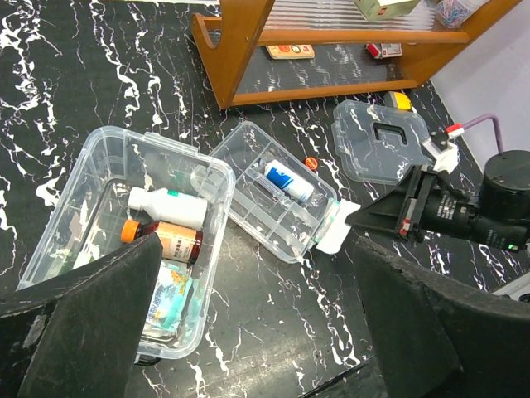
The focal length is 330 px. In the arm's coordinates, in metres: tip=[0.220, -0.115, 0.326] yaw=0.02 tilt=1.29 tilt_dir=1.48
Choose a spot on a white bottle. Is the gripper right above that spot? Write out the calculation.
White bottle: pixel (171, 206)
Where the gripper would land: (175, 301)
Gap right in the image: about -0.018 m
Gap up in the image: about 0.116 m
Image right, in the arm's axes = (cos(yaw), sin(yaw)) = (cos(0.02), sin(0.02)) = (1.000, 0.020)
Image up, in the arm's axes = (-sin(yaw), cos(yaw)) = (-0.020, 1.000)
Move = gap right * image right + gap up * image up = -0.018 * (1.000, 0.020) + 0.116 * (-0.020, 1.000) = (-0.020, 0.116) m
Target = tip + move = (0.220, -0.115) + (-0.020, 0.116) = (0.200, 0.001) m
Length of the move = sqrt((-0.020)^2 + 0.116^2) = 0.118 m
Lined up (within 0.02 m)? 0.118 >= 0.02, so no
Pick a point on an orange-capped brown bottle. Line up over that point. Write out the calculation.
Orange-capped brown bottle: pixel (180, 240)
Where the gripper would land: (175, 301)
Gap right in the image: about -0.003 m
Gap up in the image: about 0.072 m
Image right, in the arm's axes = (cos(yaw), sin(yaw)) = (cos(0.02), sin(0.02)) = (1.000, 0.020)
Image up, in the arm's axes = (-sin(yaw), cos(yaw)) = (-0.020, 1.000)
Move = gap right * image right + gap up * image up = -0.003 * (1.000, 0.020) + 0.072 * (-0.020, 1.000) = (-0.004, 0.072) m
Target = tip + move = (0.220, -0.115) + (-0.004, 0.072) = (0.216, -0.043) m
Length of the move = sqrt((-0.004)^2 + 0.072^2) = 0.072 m
Already lined up (within 0.02 m)? 0.072 >= 0.02, so no
